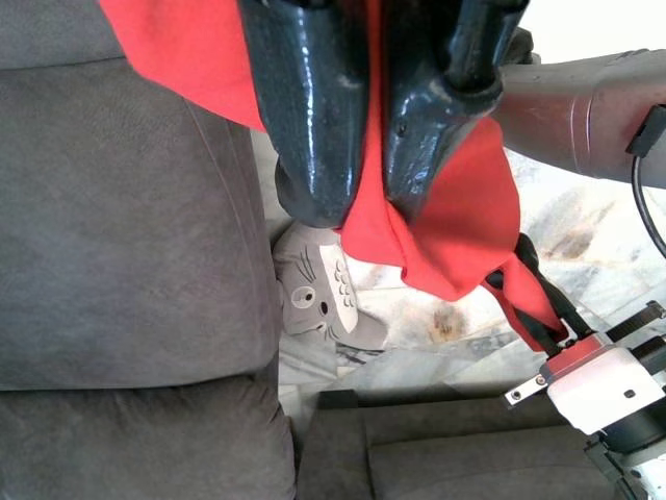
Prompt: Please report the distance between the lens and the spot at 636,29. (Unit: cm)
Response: Approx. 81.2 cm.

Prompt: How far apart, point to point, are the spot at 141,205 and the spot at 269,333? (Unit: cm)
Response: Approx. 32.3 cm.

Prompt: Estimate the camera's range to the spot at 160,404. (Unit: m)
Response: Approx. 0.641 m.

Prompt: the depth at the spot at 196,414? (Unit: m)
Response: Approx. 0.634 m.

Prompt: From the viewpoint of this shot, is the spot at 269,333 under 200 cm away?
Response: Yes.

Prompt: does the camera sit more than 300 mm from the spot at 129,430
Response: Yes.

